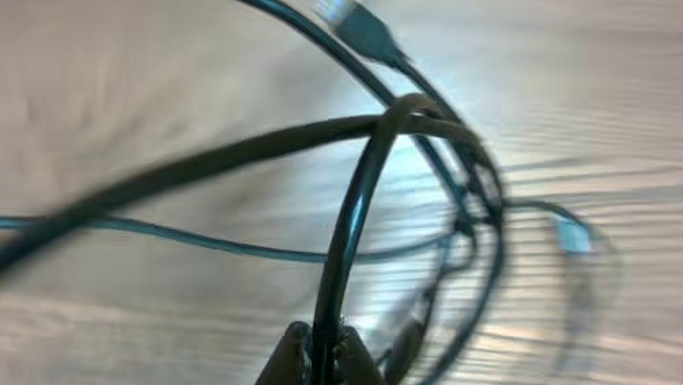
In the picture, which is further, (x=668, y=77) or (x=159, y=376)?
(x=668, y=77)

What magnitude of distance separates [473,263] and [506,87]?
0.119 meters

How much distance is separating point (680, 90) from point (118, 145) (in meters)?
0.378

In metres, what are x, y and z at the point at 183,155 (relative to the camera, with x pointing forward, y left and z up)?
(0.276, 0.100, 0.024)

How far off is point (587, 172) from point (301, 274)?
20.4cm

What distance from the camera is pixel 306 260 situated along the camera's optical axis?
0.933ft

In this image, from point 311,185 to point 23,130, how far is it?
0.183 metres

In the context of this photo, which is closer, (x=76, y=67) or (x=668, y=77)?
(x=76, y=67)

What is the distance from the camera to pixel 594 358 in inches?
11.92

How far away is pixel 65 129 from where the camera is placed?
10.64 inches

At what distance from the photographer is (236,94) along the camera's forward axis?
0.279 meters

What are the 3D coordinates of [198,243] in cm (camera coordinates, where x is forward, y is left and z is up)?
(27.8, 9.1, -3.2)

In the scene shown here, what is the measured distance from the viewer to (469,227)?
294mm

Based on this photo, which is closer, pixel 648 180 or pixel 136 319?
pixel 136 319

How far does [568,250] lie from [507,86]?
0.118m

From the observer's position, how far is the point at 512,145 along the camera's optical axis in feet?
0.971

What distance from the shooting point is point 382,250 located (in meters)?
0.289

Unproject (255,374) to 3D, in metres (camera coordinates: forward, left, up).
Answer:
(0.282, 0.056, -0.117)

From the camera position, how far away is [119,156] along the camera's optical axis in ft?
0.897

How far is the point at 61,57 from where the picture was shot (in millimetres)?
270

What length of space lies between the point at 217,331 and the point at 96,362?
7.8 centimetres
